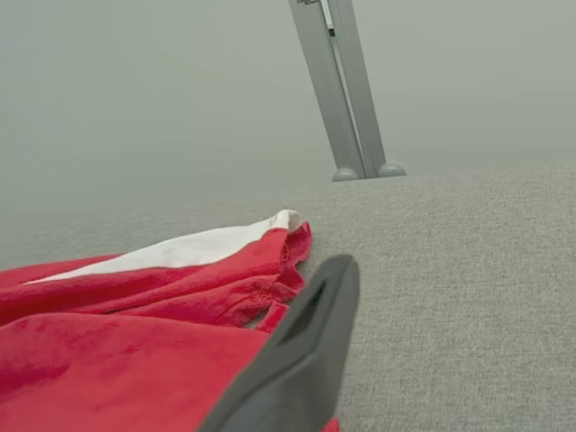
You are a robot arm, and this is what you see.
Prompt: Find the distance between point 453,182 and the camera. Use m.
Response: 0.417m.

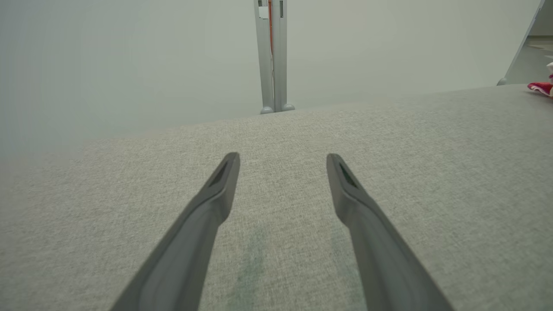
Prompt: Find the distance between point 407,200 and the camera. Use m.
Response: 0.147m.

